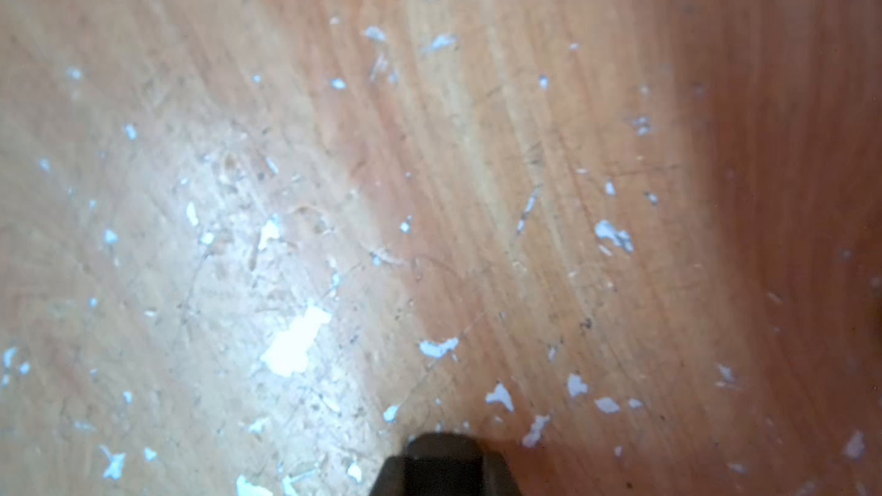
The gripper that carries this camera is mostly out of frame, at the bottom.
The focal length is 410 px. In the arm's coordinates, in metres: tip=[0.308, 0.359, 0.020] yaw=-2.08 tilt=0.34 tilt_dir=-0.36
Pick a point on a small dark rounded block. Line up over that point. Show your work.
Small dark rounded block: at (443, 486)
Where the gripper would land: (447, 479)
Gap right in the image: about 0.000 m
Gap up in the image: about 0.001 m
Image right, in the arm's axes = (cos(yaw), sin(yaw)) = (cos(-2.08), sin(-2.08)) = (-0.487, -0.873)
Image up, in the arm's axes = (-sin(yaw), cos(yaw)) = (0.873, -0.487)
Move = gap right * image right + gap up * image up = 0.000 * (-0.487, -0.873) + 0.001 * (0.873, -0.487) = (0.001, 0.000) m
Target = tip + move = (0.308, 0.359) + (0.001, 0.000) = (0.309, 0.359) m
Distance to move = sqrt(0.001^2 + 0.000^2) = 0.001 m
Lined up before moving (within 0.02 m)? 0.001 < 0.02, so yes
